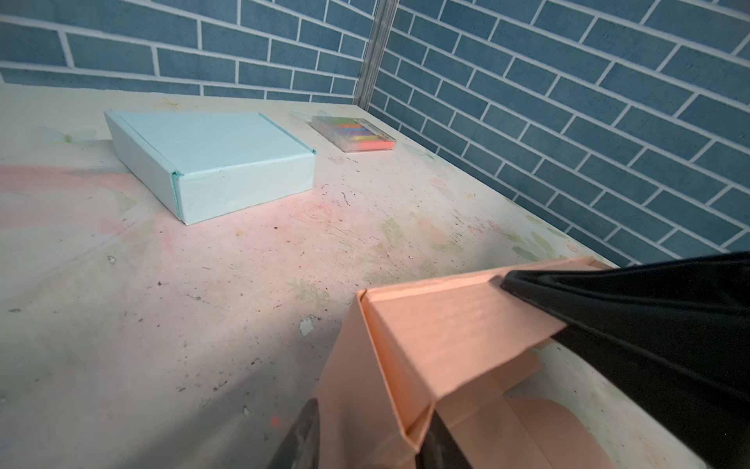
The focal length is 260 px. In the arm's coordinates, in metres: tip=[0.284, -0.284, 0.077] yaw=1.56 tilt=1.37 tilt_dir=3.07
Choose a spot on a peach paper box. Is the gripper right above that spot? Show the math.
Peach paper box: pixel (446, 337)
Going straight down, the gripper lands at: (362, 408)
Offset right in the picture ~ 0.017 m
Offset up in the picture ~ 0.008 m
Picture right, in the arm's axes = (cos(yaw), sin(yaw)) = (cos(1.56), sin(1.56)) = (0.011, 1.000)
Picture up, in the arm's axes = (-sin(yaw), cos(yaw)) = (-1.000, 0.011)
Move = offset right * picture right + offset up * picture up = 0.017 * (0.011, 1.000) + 0.008 * (-1.000, 0.011) = (-0.008, 0.017) m
Target = tip + move = (0.284, -0.284) + (-0.008, 0.017) = (0.276, -0.267) m
Length of the move = sqrt((-0.008)**2 + 0.017**2) = 0.019 m
Lined up (within 0.02 m)? 0.019 < 0.02, so yes
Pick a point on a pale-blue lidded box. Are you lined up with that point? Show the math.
Pale-blue lidded box: pixel (211, 154)
Going straight down, the gripper lands at: (362, 408)
Offset right in the picture ~ -0.132 m
Offset up in the picture ~ 0.193 m
Picture right, in the arm's axes = (cos(yaw), sin(yaw)) = (cos(1.56), sin(1.56)) = (0.011, 1.000)
Picture up, in the arm's axes = (-sin(yaw), cos(yaw)) = (-1.000, 0.011)
Move = offset right * picture right + offset up * picture up = -0.132 * (0.011, 1.000) + 0.193 * (-1.000, 0.011) = (-0.194, -0.130) m
Target = tip + move = (0.284, -0.284) + (-0.194, -0.130) = (0.090, -0.414) m
Length of the move = sqrt((-0.194)**2 + (-0.130)**2) = 0.234 m
Lined up (within 0.02 m)? 0.234 >= 0.02, so no
